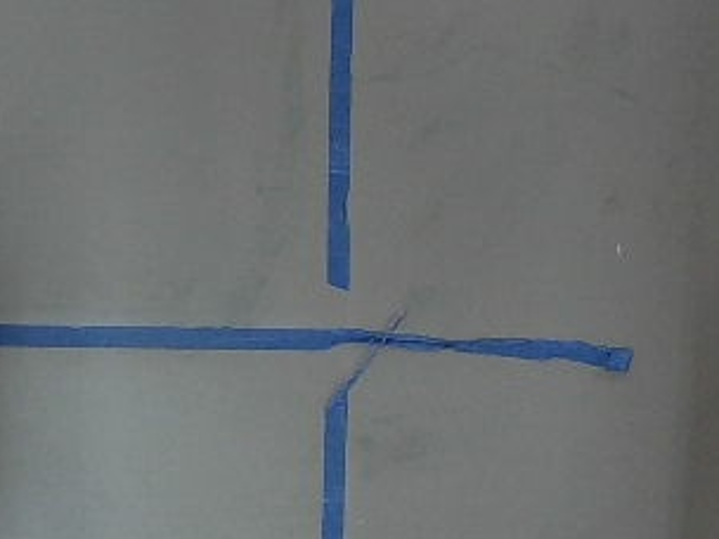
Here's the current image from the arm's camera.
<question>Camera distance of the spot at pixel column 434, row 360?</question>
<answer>50.2 cm</answer>
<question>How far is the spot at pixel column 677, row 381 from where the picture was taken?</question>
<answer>50.7 cm</answer>
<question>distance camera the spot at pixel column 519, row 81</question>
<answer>50.4 cm</answer>
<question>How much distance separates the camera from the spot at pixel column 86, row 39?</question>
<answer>49.4 cm</answer>
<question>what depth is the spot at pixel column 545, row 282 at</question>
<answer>50.5 cm</answer>
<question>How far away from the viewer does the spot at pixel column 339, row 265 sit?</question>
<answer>50.0 cm</answer>
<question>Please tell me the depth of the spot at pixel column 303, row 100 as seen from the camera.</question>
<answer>49.9 cm</answer>
